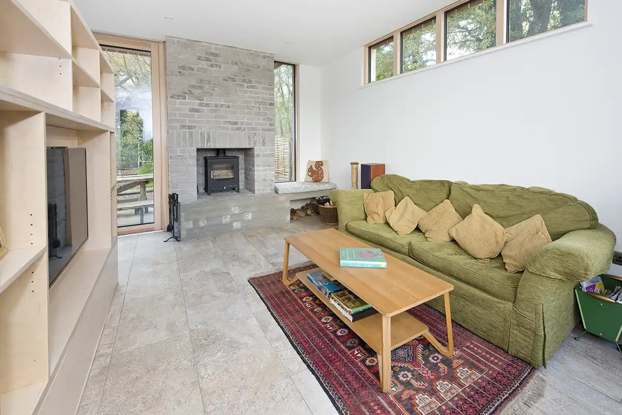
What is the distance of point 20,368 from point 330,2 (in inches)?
138

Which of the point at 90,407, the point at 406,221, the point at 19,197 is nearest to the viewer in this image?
the point at 19,197

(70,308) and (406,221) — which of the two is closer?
(70,308)

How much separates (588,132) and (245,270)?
308 cm

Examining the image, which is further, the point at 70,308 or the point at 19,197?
the point at 70,308

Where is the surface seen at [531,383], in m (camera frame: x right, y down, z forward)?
(1.16, 0.93, 1.64)

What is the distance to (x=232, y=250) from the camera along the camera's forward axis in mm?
3752

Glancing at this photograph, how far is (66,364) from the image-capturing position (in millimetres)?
1310

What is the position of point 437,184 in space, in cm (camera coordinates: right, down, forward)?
(128, -23, 317)

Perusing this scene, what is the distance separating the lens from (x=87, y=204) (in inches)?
95.2

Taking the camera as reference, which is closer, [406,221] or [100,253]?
[100,253]

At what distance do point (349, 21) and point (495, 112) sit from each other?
193 cm

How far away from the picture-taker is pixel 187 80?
13.9 ft

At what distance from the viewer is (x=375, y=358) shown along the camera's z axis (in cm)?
183

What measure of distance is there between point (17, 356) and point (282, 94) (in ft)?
16.6

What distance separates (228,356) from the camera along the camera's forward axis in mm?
1859

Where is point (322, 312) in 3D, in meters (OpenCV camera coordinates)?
(0.08, 0.79, 2.33)

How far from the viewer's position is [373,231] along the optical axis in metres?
3.11

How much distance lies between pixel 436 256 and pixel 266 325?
1376 millimetres

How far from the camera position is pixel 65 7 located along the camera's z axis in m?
1.70

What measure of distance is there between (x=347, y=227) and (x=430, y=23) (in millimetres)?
2516

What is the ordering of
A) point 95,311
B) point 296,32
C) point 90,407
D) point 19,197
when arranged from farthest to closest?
point 296,32 > point 95,311 > point 90,407 > point 19,197

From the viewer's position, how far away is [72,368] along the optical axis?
1403mm
